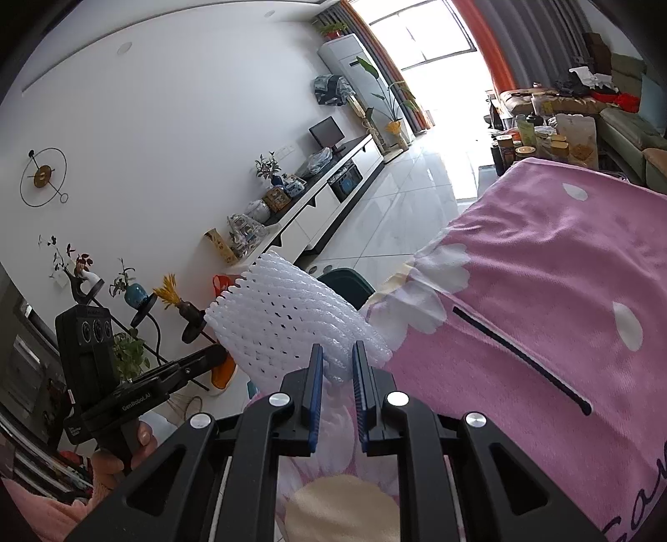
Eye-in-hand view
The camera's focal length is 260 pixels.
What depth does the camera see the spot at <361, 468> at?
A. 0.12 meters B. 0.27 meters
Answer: A
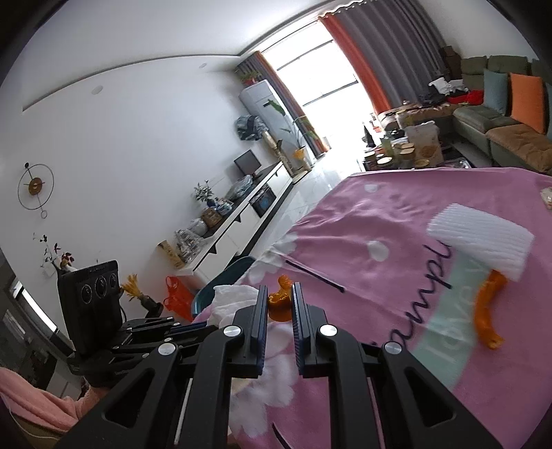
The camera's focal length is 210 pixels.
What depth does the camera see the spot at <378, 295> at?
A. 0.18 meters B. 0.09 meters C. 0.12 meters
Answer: A
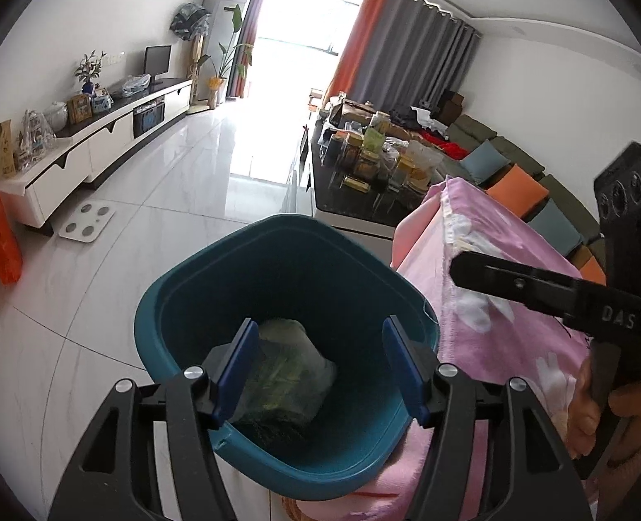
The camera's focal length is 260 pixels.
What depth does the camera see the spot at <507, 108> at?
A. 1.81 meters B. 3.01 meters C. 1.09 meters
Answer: A
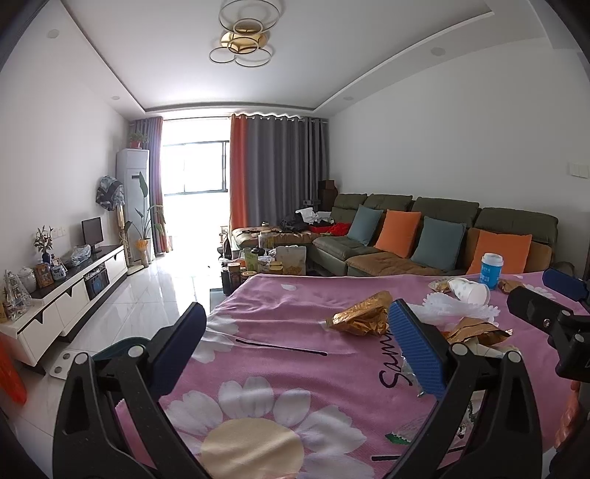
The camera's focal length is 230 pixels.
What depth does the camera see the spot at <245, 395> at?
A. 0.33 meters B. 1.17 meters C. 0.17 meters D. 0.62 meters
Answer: C
